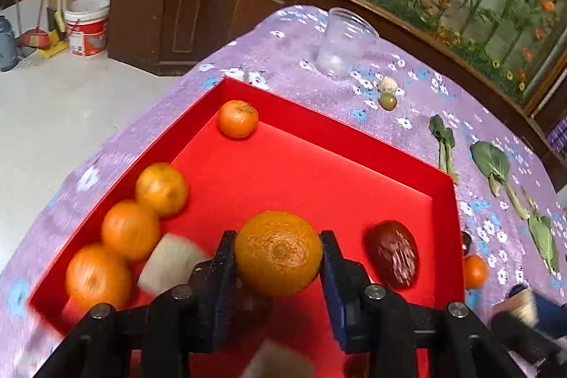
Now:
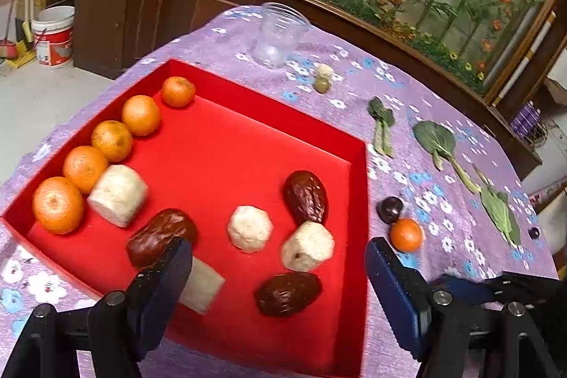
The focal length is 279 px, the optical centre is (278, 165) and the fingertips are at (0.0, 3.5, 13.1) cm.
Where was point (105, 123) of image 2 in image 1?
[152, 168]
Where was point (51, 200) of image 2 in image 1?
[89, 278]
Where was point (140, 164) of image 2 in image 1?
[197, 218]
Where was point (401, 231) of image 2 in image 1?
[470, 269]
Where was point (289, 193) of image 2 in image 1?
[376, 250]
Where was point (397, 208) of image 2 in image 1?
[466, 244]
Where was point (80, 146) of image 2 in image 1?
[122, 202]
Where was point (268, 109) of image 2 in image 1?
[346, 136]
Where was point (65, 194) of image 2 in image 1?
[107, 270]
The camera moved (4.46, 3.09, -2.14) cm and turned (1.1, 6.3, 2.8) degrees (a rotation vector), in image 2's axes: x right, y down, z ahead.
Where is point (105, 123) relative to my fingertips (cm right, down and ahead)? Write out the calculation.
Same point in image 1: (152, 168)
Lens distortion: too large to triangulate
Depth by eye: about 18.2 cm
Right of the camera: about -13.3 cm
Down from the camera: about -3.2 cm
From the fingertips = (right, down, depth) - fingertips = (-13.3, -3.2, 18.2) - (0.0, 3.5, 13.1) = (-13.3, -6.7, 5.1) cm
Between the fingers? no
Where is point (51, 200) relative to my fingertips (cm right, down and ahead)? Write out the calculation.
Same point in image 1: (89, 278)
Lens distortion: too large to triangulate
Depth by eye: about 12.8 cm
Right of the camera: about -14.0 cm
Down from the camera: about 2.1 cm
From the fingertips = (right, down, depth) - fingertips = (-14.0, 2.1, 12.8) - (0.0, 3.5, 13.1) = (-14.0, -1.4, -0.3) cm
Between the fingers? no
